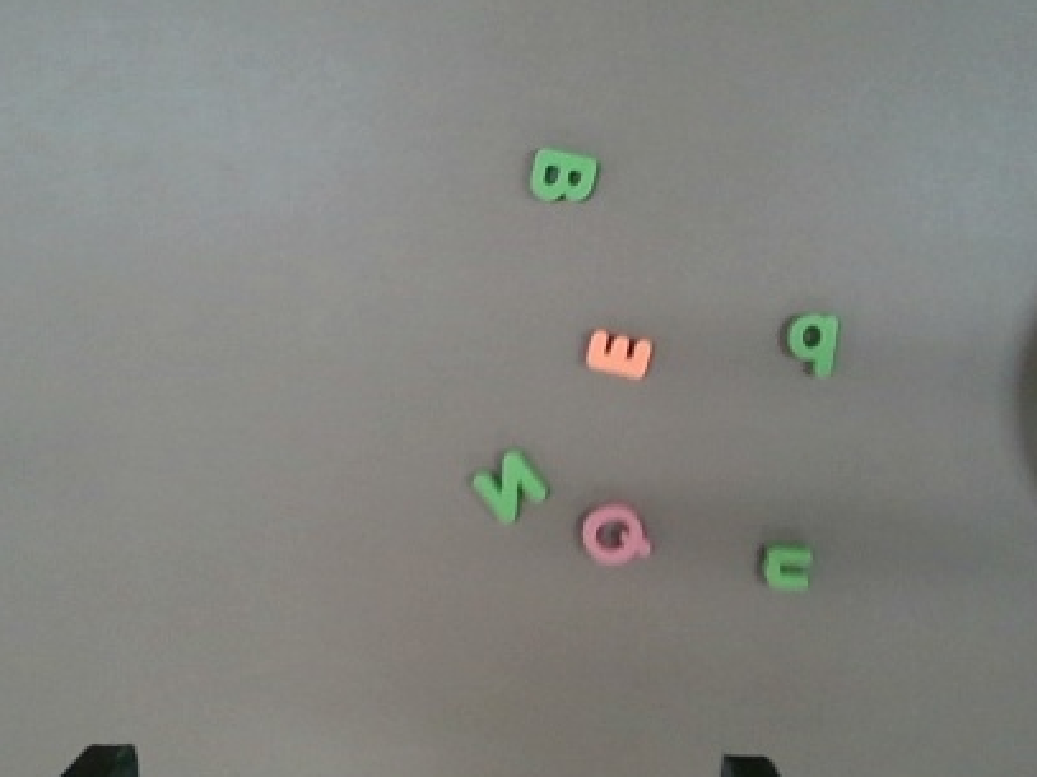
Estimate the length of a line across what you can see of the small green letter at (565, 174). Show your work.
Physical size ~ 3.2 cm
Endpoints: (531, 174), (594, 174)
Size in pixels = 594 - 531 = 63 px
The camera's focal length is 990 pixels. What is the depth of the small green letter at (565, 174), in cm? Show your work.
Distance = focal length * physical size / size in pixels = 990 * 3.2 / 63 = 50.3 cm
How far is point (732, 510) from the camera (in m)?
0.54
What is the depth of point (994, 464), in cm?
53.8
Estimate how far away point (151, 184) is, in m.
0.51
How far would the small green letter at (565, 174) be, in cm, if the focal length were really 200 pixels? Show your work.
Distance = focal length * physical size / size in pixels = 200 * 3.2 / 63 = 10.2 cm
